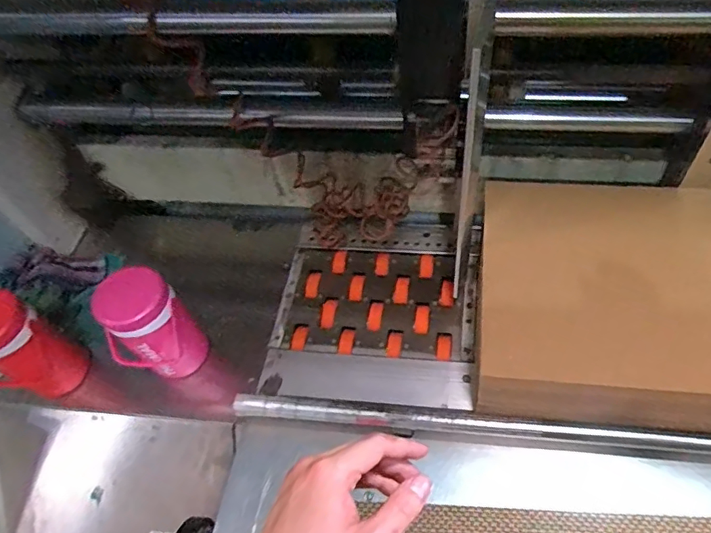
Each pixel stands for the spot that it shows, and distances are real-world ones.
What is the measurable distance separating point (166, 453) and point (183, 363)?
19.3 cm

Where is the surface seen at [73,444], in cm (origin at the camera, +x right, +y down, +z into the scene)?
(-58.2, 36.9, 113.9)

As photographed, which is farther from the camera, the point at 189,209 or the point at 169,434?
the point at 189,209

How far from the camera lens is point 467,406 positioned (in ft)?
3.15

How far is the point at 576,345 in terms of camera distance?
2.706 ft

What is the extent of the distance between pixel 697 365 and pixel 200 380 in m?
0.94

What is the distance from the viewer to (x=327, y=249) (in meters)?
1.20

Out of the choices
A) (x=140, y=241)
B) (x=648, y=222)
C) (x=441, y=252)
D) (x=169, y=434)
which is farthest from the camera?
(x=140, y=241)

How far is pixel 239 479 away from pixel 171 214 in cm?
72.8

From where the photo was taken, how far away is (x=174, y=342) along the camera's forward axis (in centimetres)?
100.5

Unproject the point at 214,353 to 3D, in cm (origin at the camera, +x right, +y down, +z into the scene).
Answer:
(-30.4, 18.9, 116.9)

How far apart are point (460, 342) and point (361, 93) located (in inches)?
25.12

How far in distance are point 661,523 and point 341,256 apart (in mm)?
901

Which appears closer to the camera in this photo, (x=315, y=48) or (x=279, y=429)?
(x=279, y=429)

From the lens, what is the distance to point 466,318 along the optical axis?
1.05 metres

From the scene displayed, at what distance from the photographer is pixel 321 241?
3.921ft

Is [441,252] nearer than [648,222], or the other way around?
[648,222]

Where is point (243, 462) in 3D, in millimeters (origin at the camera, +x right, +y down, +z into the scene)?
(-186, 329, 894)

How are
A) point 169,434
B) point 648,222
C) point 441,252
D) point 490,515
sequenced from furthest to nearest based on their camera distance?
1. point 441,252
2. point 169,434
3. point 648,222
4. point 490,515

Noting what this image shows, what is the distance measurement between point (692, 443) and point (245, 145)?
3.433ft

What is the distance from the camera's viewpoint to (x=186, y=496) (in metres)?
1.11

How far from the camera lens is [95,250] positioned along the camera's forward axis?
4.452ft

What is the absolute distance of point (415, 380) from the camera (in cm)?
100.3
